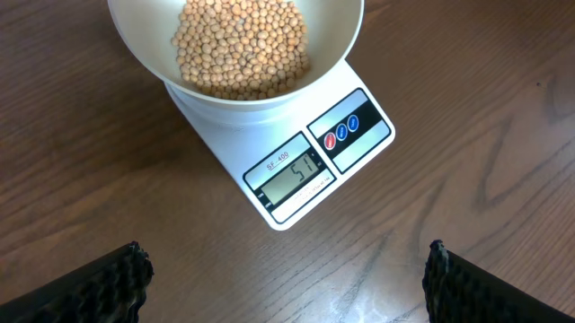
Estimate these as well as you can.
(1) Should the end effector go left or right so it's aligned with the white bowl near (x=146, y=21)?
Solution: Left.
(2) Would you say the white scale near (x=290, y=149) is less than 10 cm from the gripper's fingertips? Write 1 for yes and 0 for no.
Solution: 0
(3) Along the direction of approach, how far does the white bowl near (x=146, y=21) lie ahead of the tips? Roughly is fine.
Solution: 17 cm.
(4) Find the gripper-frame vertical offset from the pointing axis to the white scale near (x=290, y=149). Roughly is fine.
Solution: Down by 3 cm.
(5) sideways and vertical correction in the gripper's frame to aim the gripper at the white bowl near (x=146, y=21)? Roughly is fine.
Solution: Left by 11 cm and up by 7 cm.
